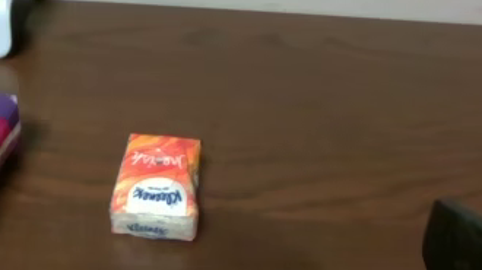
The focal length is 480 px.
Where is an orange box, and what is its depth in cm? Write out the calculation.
Location: (154, 205)
Edges: (116, 184), (195, 189)
Size in pixels = √((195 − 116)² + (189 − 184)²) = 79 px
Actual size ≈ 4.9 cm
Depth = focal length × actual size / size in pixels = 480 × 4.9 / 79 = 29.8 cm
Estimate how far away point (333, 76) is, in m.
0.481
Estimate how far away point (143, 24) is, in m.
0.569
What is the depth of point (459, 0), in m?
0.593
